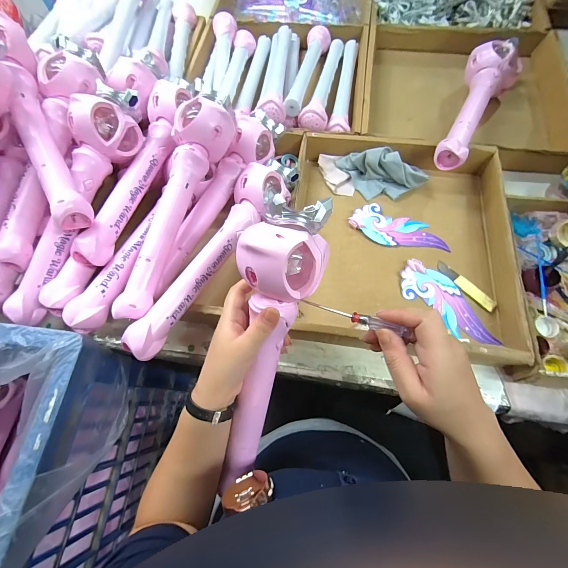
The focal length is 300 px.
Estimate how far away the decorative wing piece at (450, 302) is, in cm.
46.3
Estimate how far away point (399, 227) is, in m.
0.52
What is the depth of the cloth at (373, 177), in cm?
54.5
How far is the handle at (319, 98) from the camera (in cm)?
61.6
